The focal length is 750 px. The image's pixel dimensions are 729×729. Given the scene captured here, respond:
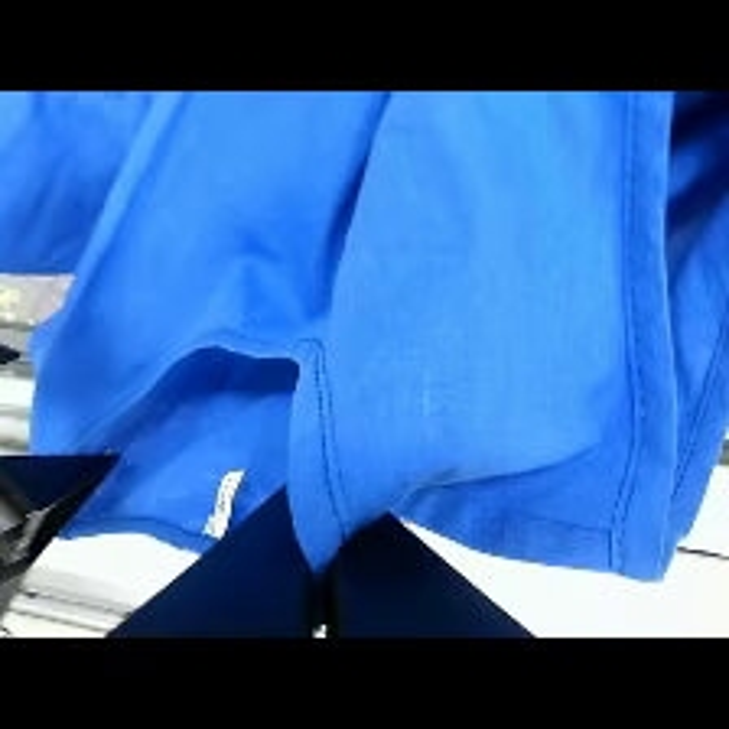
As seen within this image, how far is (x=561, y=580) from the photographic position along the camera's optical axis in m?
0.332

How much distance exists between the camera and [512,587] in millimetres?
339

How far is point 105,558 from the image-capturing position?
1.356ft

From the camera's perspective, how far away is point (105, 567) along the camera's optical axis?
41.5 cm

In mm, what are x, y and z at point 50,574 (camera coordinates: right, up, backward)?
(-154, -99, -431)

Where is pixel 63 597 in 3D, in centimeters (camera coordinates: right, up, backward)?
(-14.6, -11.2, -43.1)

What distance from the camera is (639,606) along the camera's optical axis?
1.063ft

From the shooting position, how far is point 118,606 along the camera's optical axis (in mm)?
418

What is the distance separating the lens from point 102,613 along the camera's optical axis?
0.422 meters

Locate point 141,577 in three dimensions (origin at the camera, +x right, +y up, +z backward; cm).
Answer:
(-9.6, -9.5, -40.8)

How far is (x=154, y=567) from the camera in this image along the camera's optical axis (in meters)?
0.403

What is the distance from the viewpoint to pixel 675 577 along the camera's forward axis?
317mm
